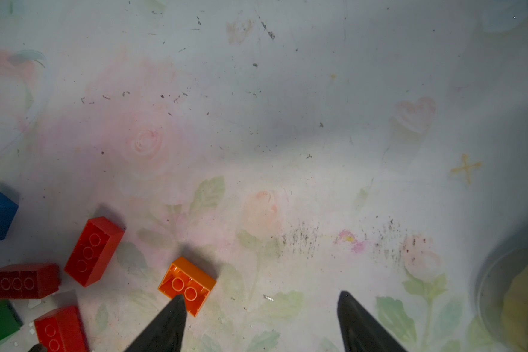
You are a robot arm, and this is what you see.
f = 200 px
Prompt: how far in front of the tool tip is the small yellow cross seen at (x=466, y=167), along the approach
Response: 11.9 cm

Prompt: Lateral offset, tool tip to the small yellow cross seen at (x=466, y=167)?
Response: right by 19.9 cm

